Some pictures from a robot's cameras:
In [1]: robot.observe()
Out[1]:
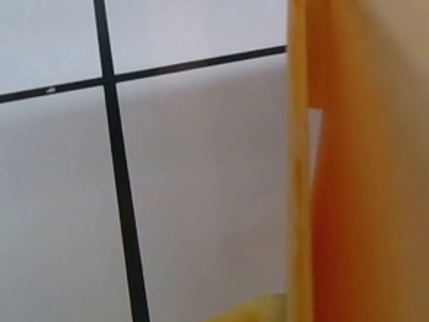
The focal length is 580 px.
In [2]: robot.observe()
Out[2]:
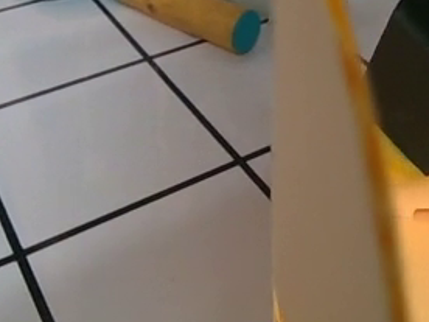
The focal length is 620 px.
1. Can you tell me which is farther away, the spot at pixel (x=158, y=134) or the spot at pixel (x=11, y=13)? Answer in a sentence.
The spot at pixel (x=11, y=13) is further.
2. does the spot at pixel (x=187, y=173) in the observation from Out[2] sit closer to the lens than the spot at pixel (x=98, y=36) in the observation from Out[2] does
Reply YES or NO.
YES
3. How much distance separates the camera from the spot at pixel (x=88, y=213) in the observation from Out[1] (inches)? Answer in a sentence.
I'd estimate 6.5in.
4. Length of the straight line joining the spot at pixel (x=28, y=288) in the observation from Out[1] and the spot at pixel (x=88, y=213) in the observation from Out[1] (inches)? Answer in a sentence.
I'd say 0.9in.
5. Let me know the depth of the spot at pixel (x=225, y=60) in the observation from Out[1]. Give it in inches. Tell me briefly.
7.8in, roughly.
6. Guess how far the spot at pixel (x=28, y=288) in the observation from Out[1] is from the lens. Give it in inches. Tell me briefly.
Maybe 6.0in.
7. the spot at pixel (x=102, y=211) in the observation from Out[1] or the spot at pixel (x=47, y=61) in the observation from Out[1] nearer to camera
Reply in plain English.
The spot at pixel (x=102, y=211) in the observation from Out[1], it seems.
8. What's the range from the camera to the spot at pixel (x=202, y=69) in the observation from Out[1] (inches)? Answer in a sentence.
I'd say 7.7in.
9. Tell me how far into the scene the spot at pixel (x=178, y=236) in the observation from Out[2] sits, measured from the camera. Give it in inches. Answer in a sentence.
The depth is 9.8in.
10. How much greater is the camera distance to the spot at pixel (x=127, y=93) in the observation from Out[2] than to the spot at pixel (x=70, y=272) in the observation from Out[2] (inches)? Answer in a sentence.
I'd say 3.2in.
